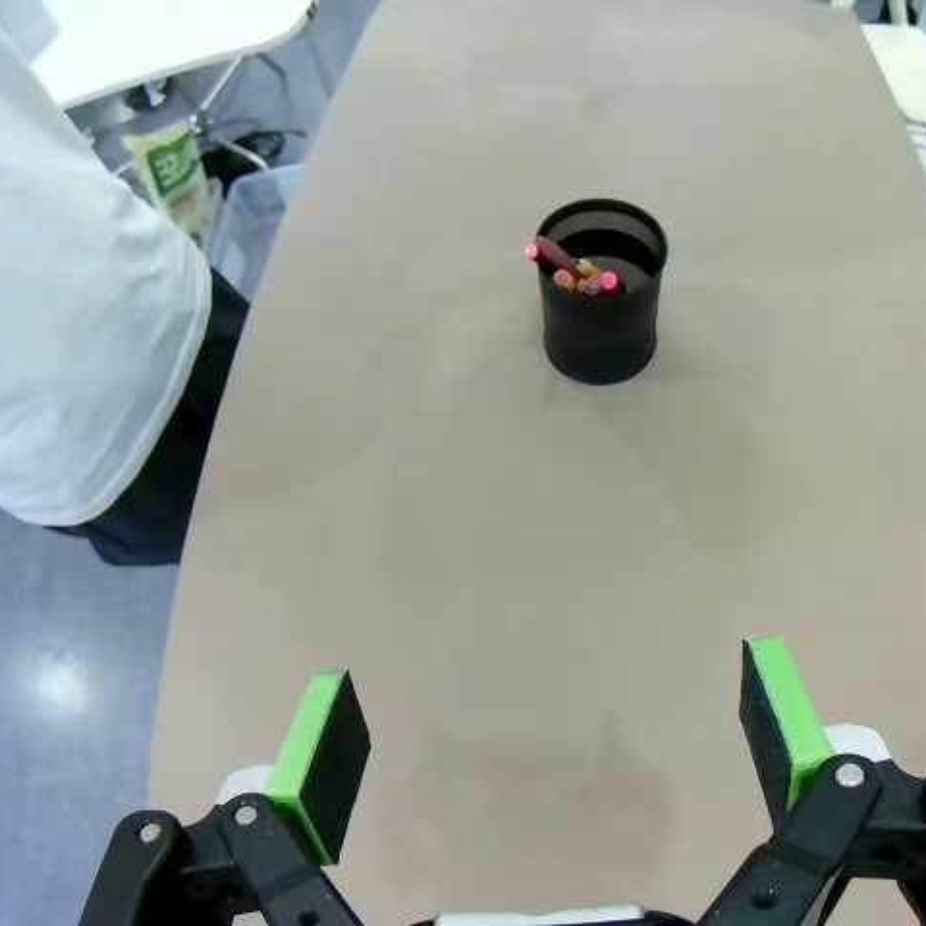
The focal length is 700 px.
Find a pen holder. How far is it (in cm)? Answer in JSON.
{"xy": [599, 336], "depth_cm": 43.4}
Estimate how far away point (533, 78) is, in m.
0.633
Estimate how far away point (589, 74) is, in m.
0.630
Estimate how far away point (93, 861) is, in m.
1.198
